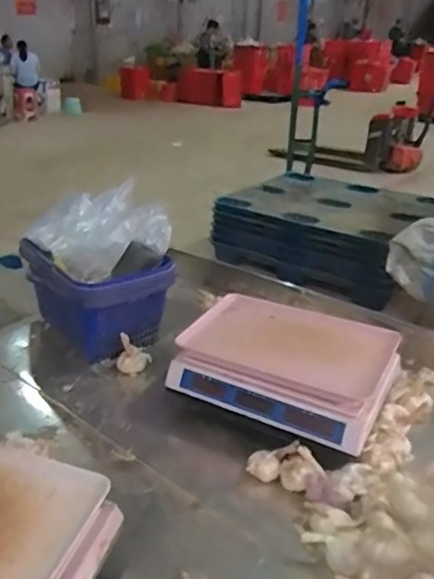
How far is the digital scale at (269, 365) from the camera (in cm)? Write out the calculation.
Edges: (179, 333), (381, 408)
Real size ~ 37.8 cm
Size in the image = sqrt((381 - 179)**2 + (408 - 333)**2) = 215 px
Focal length ~ 560 px
Distance from the camera = focal length * real size / size in the image = 560 * 37.8 / 215 = 98.5 cm
